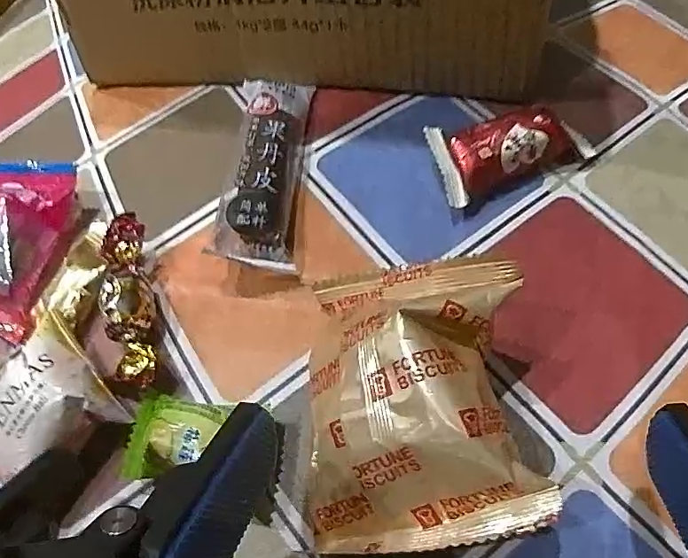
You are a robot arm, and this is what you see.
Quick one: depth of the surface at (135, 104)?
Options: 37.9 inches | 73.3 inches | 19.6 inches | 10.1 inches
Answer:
10.1 inches
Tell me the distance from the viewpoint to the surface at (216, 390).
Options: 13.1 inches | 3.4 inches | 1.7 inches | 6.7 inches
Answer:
6.7 inches
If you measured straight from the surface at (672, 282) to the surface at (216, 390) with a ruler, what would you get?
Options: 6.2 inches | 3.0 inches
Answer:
6.2 inches
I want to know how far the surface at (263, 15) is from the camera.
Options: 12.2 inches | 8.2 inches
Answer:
8.2 inches
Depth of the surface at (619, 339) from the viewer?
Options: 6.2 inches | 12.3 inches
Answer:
6.2 inches
